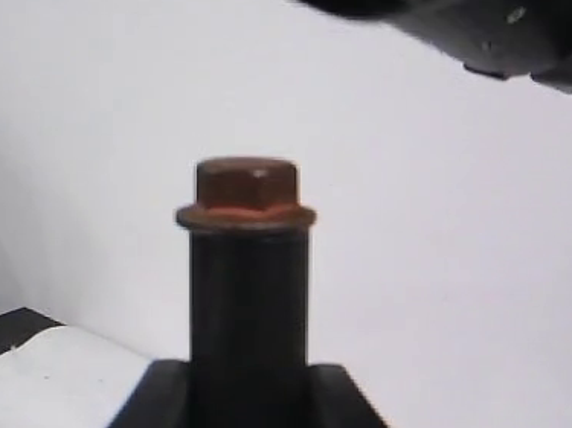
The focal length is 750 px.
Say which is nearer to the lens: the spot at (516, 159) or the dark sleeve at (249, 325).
The dark sleeve at (249, 325).

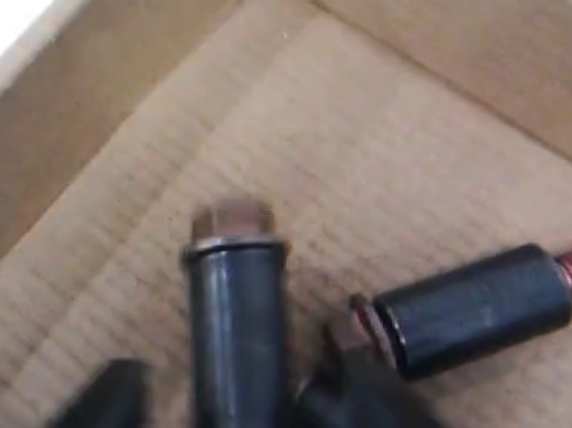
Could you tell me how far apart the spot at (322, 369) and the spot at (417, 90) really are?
70 millimetres.

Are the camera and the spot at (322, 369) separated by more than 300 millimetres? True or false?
False.

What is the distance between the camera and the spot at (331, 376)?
157 millimetres.

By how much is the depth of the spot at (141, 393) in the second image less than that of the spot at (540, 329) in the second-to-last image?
533 millimetres.

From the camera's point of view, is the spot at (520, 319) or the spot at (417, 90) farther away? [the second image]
The spot at (417, 90).

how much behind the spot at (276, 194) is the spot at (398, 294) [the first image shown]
573 millimetres.

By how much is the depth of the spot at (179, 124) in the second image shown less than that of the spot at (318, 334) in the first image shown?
535 millimetres.

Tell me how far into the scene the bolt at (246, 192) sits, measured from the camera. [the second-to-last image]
105 millimetres.

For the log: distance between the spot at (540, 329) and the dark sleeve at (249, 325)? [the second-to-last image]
588 millimetres.

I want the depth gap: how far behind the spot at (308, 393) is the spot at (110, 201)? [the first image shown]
655 millimetres.

